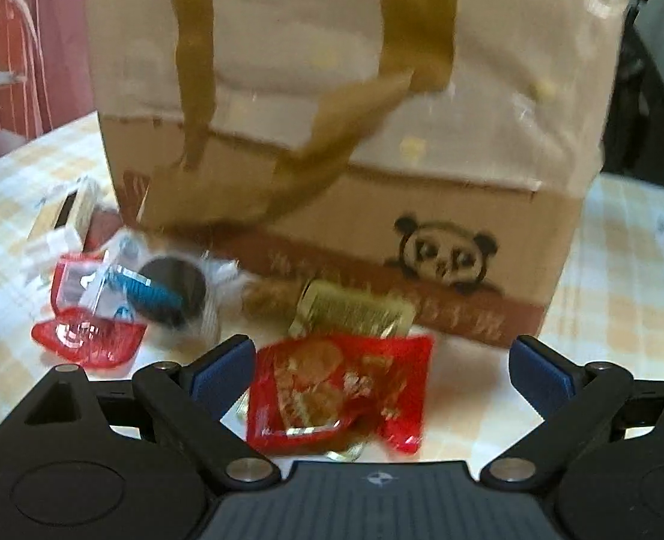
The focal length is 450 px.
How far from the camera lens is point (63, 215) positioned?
28.8 centimetres

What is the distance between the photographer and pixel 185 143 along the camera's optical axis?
0.227m

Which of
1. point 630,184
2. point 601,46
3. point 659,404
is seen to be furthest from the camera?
point 630,184

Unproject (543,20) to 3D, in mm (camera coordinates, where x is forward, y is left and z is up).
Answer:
(119, -68, 82)

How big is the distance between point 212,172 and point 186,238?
6.4cm

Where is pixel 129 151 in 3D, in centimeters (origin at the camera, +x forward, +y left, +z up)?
(26.1, 13.2, 7.3)

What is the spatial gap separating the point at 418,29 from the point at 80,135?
20.41 inches

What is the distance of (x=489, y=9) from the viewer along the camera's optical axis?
125 millimetres

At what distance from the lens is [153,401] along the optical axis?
0.260 feet

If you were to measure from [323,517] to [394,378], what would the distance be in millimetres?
122

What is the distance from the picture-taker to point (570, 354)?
0.204m

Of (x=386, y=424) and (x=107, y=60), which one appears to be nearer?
(x=386, y=424)

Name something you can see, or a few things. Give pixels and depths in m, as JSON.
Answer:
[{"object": "red packet", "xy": [337, 393], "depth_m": 0.165}, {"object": "gold packet", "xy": [355, 309], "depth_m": 0.225}, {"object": "dark round cookie pack", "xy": [175, 291], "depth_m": 0.225}]

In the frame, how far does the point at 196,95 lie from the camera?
204 mm

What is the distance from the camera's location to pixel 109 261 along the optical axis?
0.234 metres

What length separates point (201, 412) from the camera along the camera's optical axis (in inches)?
3.03

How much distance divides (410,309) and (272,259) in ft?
0.267

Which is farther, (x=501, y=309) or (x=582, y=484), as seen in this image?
(x=501, y=309)
